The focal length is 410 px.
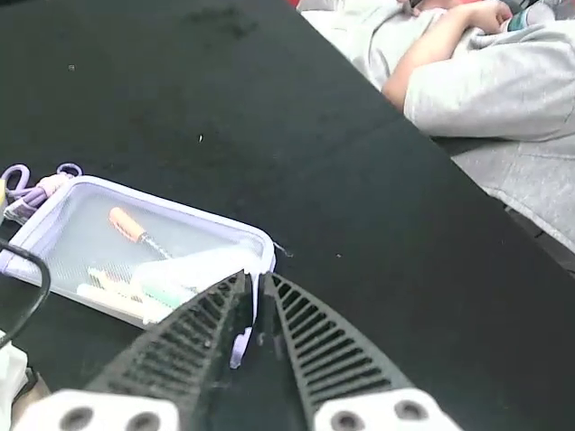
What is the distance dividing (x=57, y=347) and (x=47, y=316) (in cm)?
3.0

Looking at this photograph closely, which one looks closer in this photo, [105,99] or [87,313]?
[87,313]

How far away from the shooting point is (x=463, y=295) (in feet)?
1.398

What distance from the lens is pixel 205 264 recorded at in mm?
390

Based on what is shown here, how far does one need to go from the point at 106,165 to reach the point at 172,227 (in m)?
0.109

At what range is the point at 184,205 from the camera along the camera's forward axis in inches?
16.93

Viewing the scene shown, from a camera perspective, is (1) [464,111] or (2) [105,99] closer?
(2) [105,99]

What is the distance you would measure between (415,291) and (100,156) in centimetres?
36.2

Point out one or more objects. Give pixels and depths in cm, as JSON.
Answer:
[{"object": "pouch", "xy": [172, 230], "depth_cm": 40.6}]

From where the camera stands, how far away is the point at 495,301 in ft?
1.406

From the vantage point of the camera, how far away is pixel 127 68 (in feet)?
1.694

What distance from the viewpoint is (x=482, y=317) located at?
16.41 inches

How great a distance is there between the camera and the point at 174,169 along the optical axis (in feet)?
1.479

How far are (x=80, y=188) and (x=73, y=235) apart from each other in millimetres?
49

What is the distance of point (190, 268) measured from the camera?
0.388 metres

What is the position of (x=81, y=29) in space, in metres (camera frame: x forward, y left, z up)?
(0.540, 0.273, 0.247)

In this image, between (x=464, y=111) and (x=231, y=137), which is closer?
(x=231, y=137)

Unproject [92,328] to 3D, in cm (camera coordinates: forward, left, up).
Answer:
(35.7, 16.9, -9.8)
